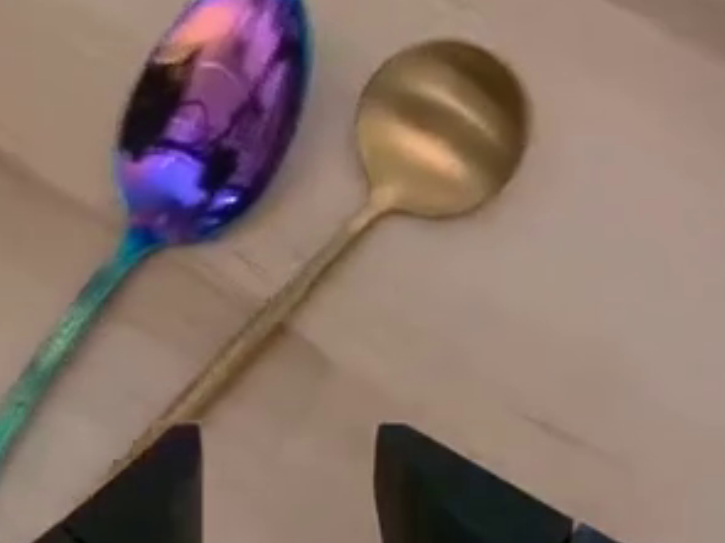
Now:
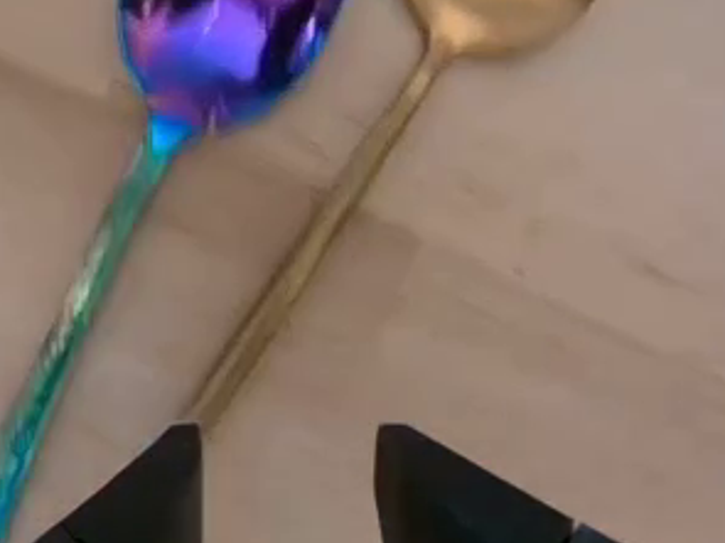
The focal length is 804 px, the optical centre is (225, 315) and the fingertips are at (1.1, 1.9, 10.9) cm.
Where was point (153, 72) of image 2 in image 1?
[134, 194]
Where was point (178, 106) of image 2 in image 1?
[150, 218]
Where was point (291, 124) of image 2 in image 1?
[244, 248]
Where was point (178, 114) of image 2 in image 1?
[149, 223]
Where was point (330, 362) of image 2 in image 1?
[240, 454]
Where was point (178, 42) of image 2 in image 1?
[150, 172]
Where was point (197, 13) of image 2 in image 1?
[173, 151]
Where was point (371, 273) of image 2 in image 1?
[288, 384]
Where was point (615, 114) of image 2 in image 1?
[528, 283]
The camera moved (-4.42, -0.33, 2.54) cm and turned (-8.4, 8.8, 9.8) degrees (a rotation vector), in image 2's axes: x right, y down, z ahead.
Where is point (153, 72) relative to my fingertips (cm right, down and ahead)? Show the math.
Same point in image 1: (134, 194)
Lens distortion: small
Corrected for the turn = (134, 194) rotated by (8.4, -8.8, -9.8) degrees = (-30, 94)
Parallax in x = -30 − 153 = -183 px
Pixels from centre = -30 − 225 = -255 px
Depth = (focal length × move right − pixels from centre × move ahead) ÷ parallax = (804 × (-4.42) − (-255) × 2.54) ÷ (-183) = (-3553.68 − (-647.7)) ÷ (-183) = -2905.98 ÷ (-183) = 15.9 cm
Right of the camera = (x − centre x) × depth ÷ focal length = (153 − 225) × 15.9 ÷ 804 = -1.4 cm
Down from the camera = (y − centre y) × depth ÷ focal length = (72 − 315) × 15.9 ÷ 804 = -4.8 cm
From the fingertips = (right, down, depth) − fingertips = (-1.4, -4.8, 15.9) − (1.1, 1.9, 10.9) = (-2.5, -6.7, 5.0) cm
Is that point where the fingertips would close? no
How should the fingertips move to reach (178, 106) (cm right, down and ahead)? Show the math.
Same point in image 1: (150, 218)
Lens distortion: small
Corrected for the turn = (150, 218) rotated by (8.4, -8.8, -9.8) degrees = (-8, 117)
Parallax in x = -8 − 178 = -186 px
Pixels from centre = -8 − 225 = -233 px
Depth = (focal length × move right − pixels from centre × move ahead) ÷ parallax = (804 × (-4.42) − (-233) × 2.54) ÷ (-186) = (-3553.68 − (-591.82)) ÷ (-186) = -2961.86 ÷ (-186) = 15.9 cm
Right of the camera = (x − centre x) × depth ÷ focal length = (178 − 225) × 15.9 ÷ 804 = -0.9 cm
Down from the camera = (y − centre y) × depth ÷ focal length = (106 − 315) × 15.9 ÷ 804 = -4.1 cm
From the fingertips = (right, down, depth) − fingertips = (-0.9, -4.1, 15.9) − (1.1, 1.9, 10.9) = (-2.0, -6.0, 5.0) cm
Is that point where the fingertips would close? no
